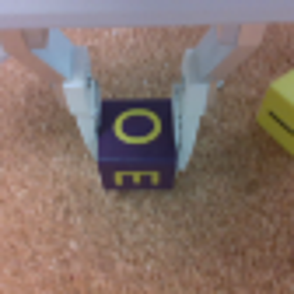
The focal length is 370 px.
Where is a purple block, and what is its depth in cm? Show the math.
Location: (138, 148)
Edge pixels: (99, 143), (173, 143)
Size in the image = 173 - 99 = 74 px
True size: about 3.6 cm
Depth = focal length * true size / size in the image = 370 * 3.6 / 74 = 18.0 cm
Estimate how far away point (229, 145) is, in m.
0.227
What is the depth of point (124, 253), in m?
0.193
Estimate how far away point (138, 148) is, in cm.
18.0
